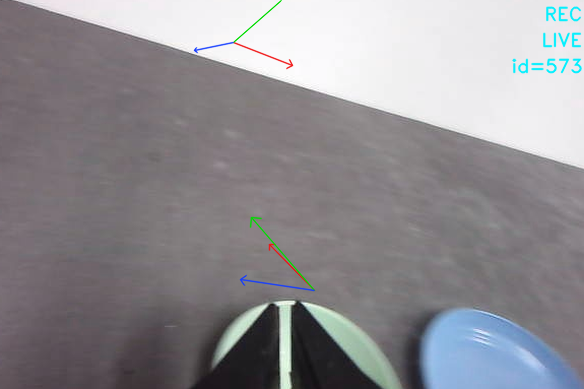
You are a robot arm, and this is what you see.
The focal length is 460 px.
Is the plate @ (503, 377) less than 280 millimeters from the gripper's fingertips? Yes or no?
No
